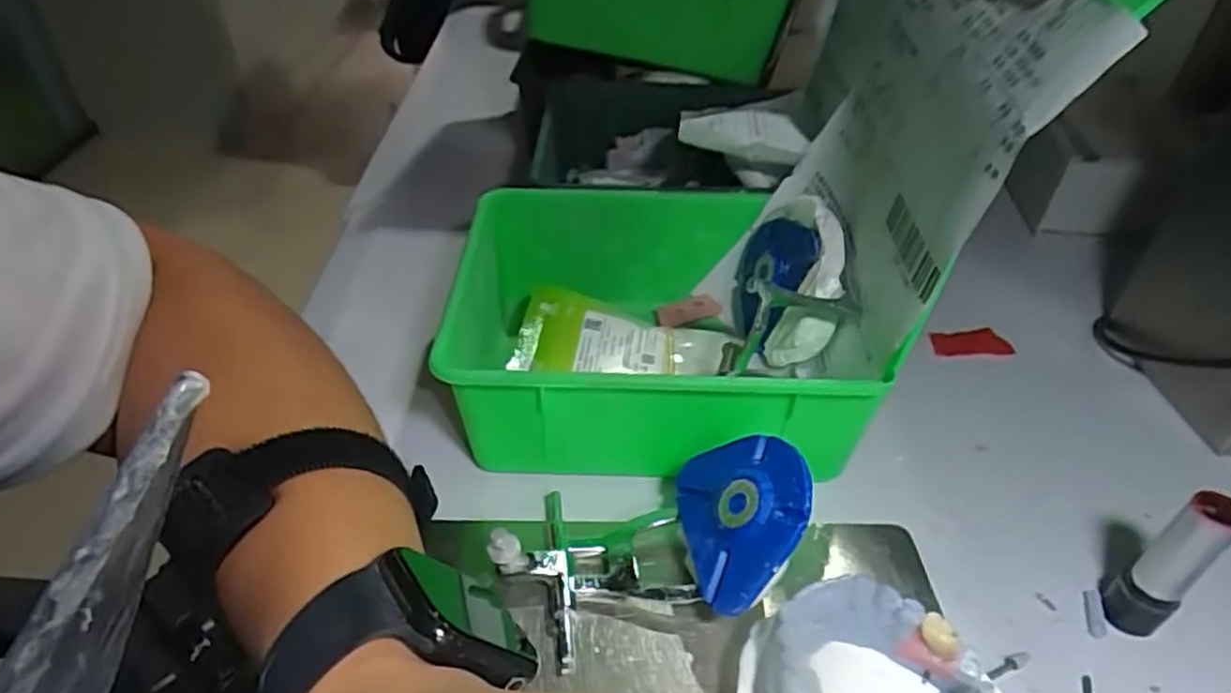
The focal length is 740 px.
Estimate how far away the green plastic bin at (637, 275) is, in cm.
34.2
